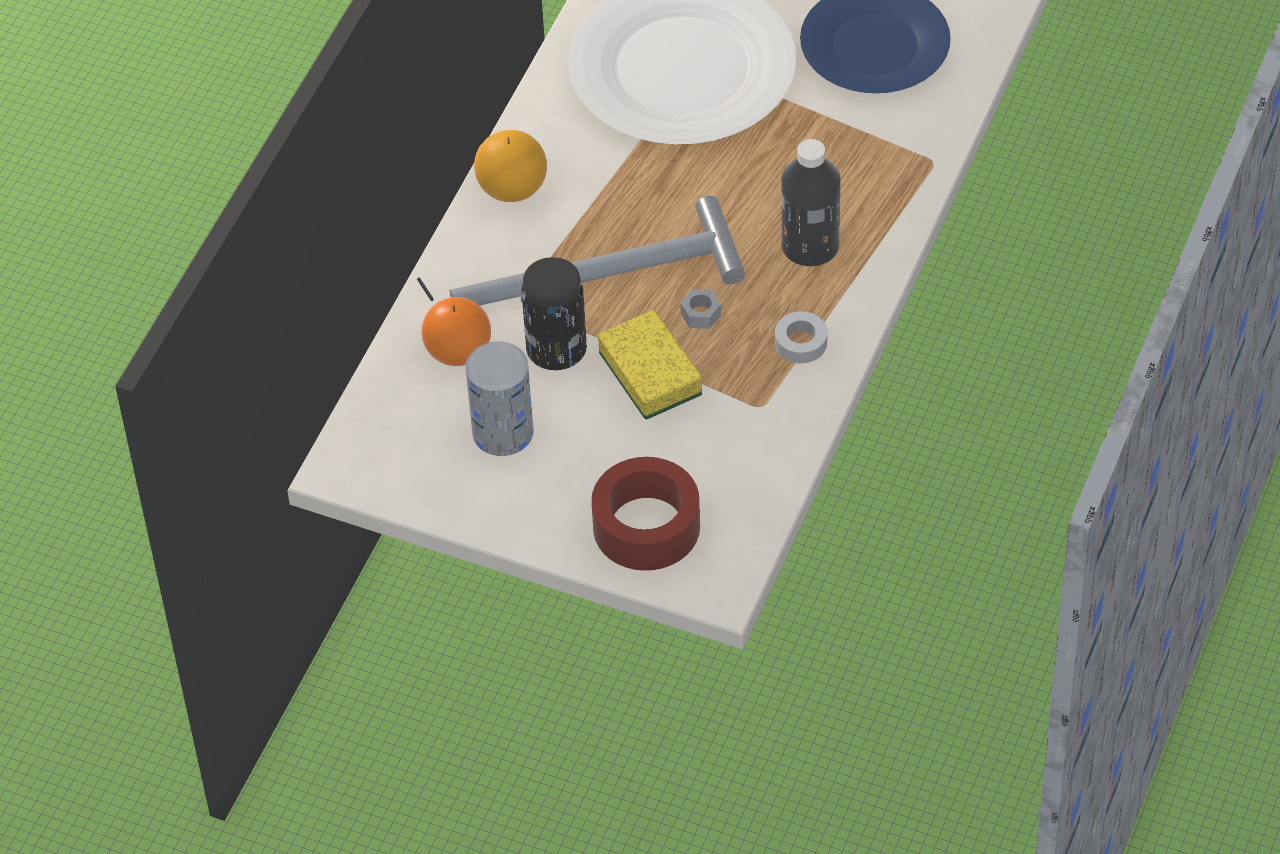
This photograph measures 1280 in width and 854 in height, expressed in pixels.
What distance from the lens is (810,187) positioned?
4234mm

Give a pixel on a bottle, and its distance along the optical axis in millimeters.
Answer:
[810,206], 4247 millimeters

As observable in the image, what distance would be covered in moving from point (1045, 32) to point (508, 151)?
1.434 m

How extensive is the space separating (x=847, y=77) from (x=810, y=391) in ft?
1.481

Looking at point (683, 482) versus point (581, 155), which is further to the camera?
point (581, 155)

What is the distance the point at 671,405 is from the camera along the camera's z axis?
4208 millimetres

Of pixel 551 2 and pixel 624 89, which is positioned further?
pixel 551 2

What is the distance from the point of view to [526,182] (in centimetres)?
435.2

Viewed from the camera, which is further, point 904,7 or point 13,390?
point 13,390

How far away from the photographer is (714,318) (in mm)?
4275

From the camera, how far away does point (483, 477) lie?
4164mm

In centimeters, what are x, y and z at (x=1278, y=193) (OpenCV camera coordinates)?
(70.1, -25.6, 428.0)

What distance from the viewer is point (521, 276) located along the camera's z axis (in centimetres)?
429.8

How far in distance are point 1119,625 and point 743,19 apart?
36.10 inches

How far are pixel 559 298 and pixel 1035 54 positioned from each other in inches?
61.90

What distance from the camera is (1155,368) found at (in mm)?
3754

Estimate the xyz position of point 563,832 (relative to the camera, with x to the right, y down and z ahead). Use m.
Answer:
(-0.094, 0.496, 4.771)

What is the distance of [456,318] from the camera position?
4209 mm
